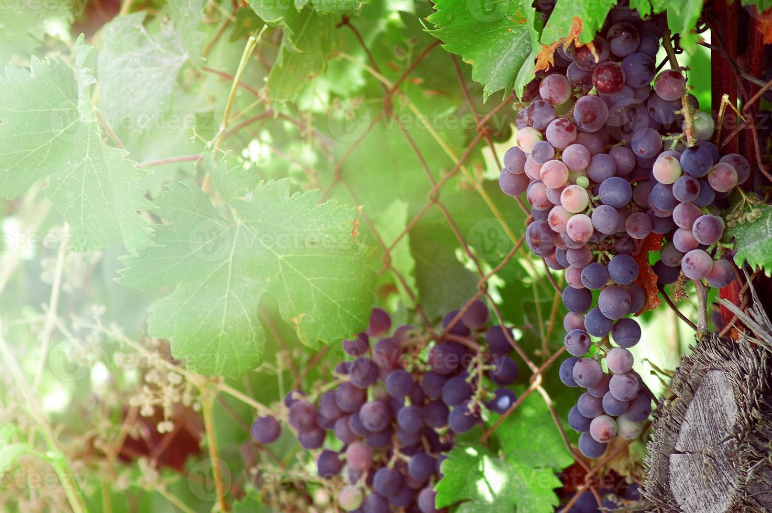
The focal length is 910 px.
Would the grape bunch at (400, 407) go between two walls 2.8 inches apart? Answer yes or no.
no
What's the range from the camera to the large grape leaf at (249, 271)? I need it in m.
~0.476 meters
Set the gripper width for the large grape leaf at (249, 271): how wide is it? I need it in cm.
~12.8 centimeters
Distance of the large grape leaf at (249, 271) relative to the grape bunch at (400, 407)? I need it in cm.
~11.4 centimeters
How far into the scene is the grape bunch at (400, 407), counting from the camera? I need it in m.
~0.504 meters
